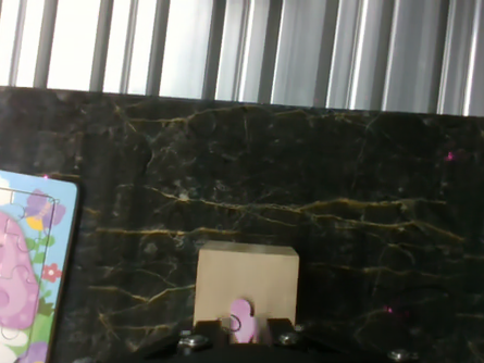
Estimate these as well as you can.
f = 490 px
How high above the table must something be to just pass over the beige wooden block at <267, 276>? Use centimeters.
It reaches 6.1 centimeters.

